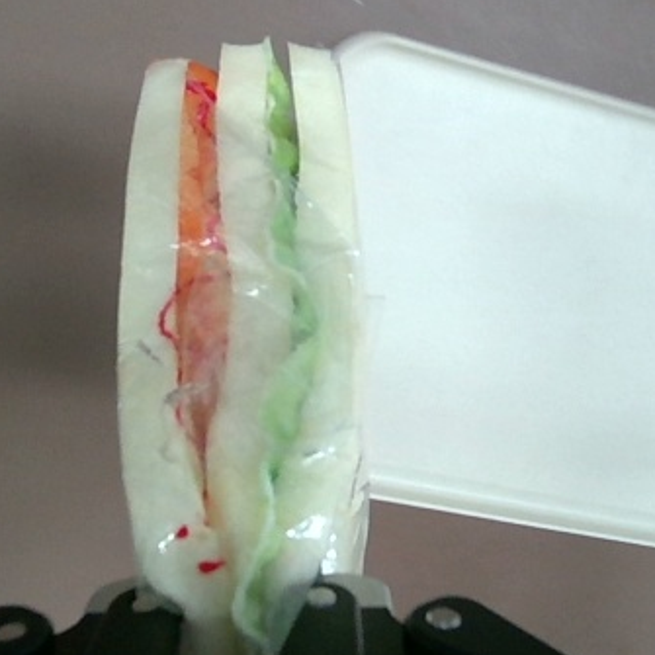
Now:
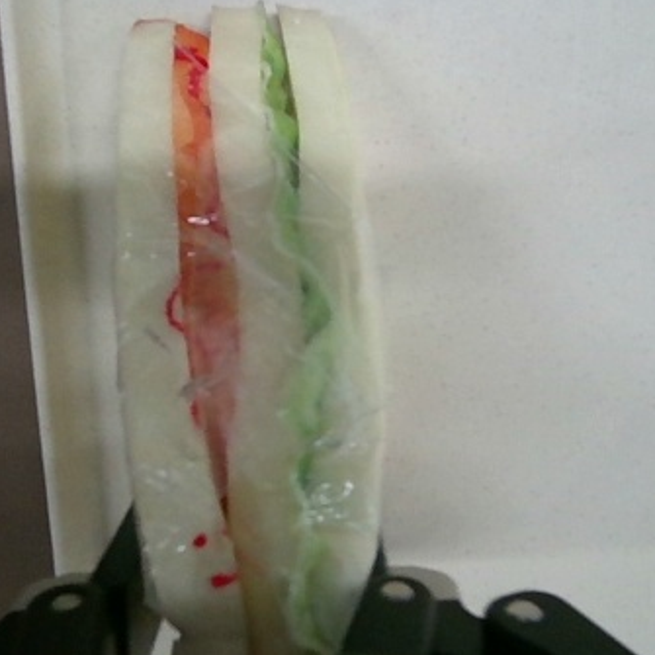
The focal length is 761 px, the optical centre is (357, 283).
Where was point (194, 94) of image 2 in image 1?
moved
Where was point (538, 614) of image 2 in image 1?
on the gripper
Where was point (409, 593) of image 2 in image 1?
on the gripper
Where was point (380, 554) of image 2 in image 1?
on the gripper
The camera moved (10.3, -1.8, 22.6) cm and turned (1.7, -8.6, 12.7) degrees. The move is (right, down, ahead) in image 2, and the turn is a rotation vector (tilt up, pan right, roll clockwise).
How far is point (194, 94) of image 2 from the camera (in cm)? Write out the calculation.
Same point in image 1: it moved, so can't triangulate
Estimated depth: about 13.6 cm
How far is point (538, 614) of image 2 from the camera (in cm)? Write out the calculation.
Same point in image 1: it moves with the camera, so can't triangulate
Estimated depth: about 10.9 cm
